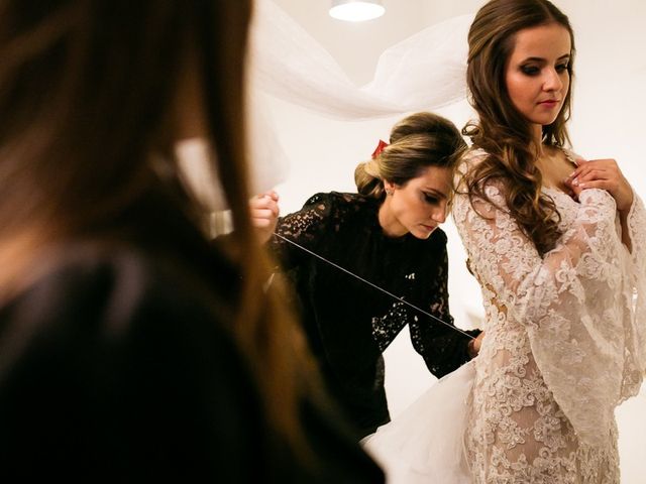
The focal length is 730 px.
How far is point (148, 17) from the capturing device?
1.14 ft

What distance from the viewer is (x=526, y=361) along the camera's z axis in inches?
48.9

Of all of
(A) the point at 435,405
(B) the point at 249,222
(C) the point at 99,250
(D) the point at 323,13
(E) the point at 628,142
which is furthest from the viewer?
(E) the point at 628,142

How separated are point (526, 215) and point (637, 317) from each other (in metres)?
0.33

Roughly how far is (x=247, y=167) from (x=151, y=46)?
3.3 inches

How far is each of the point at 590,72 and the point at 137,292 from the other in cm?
220

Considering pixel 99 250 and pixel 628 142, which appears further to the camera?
pixel 628 142

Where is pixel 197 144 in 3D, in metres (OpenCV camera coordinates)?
(-0.07, -0.05, 0.40)

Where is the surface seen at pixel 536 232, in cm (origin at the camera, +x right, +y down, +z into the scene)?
(36, -2, 121)

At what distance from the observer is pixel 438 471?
143 cm

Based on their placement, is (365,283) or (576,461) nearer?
(576,461)

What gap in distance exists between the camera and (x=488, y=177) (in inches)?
48.4

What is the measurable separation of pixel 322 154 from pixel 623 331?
75cm

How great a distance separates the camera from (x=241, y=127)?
0.39 metres

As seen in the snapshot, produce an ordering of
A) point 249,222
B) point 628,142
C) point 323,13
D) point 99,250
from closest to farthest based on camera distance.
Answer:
point 99,250 → point 249,222 → point 323,13 → point 628,142

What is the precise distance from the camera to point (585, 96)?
7.47 ft

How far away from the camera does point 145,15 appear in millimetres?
347

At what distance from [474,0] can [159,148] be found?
1.94 meters

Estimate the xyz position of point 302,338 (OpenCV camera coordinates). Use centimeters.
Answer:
(-1, 6, 48)

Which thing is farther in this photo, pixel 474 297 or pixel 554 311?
pixel 474 297

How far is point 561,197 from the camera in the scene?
126 cm

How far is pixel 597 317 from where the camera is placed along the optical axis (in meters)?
1.22

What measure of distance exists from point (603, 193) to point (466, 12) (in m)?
0.98
